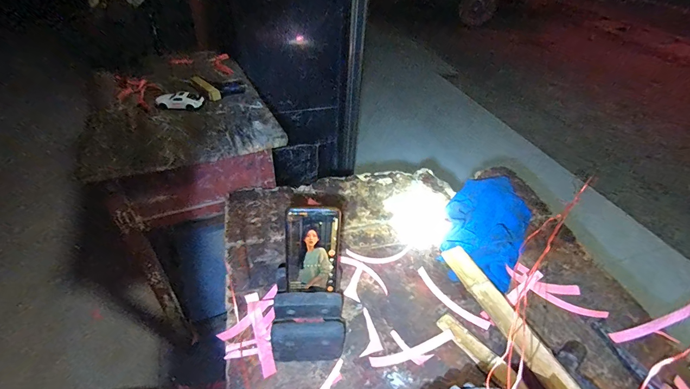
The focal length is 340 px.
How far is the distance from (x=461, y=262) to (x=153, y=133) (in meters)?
0.674

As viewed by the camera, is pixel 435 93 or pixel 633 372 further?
pixel 435 93

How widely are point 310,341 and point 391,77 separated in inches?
82.65

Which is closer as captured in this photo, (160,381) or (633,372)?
(633,372)

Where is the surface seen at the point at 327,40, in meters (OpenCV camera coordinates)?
(-0.054, -0.486, 1.081)

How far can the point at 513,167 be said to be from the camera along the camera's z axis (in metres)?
2.191

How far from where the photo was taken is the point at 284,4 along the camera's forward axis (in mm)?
1002

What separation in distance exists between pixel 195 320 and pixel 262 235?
0.552 m

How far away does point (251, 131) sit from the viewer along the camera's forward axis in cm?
73.1

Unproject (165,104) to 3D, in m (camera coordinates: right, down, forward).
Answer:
(-0.410, -0.206, 0.782)

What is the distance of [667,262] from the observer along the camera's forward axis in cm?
144.2

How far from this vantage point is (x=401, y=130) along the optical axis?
91.98 inches

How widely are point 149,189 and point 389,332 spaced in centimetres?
55.5

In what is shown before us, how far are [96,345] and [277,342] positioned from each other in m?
0.763

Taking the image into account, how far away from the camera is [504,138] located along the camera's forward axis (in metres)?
2.245

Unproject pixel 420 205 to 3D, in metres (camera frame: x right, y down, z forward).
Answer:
(0.171, 0.024, 0.781)

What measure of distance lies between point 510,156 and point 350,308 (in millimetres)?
1971

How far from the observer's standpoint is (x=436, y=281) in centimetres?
63.8

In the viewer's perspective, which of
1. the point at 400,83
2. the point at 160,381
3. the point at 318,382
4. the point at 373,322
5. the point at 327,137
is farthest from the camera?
the point at 400,83

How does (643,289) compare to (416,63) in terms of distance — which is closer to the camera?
(643,289)

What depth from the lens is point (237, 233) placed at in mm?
689

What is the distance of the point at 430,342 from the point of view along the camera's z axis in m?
0.543

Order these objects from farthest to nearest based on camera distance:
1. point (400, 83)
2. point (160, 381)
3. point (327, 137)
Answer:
point (400, 83)
point (327, 137)
point (160, 381)
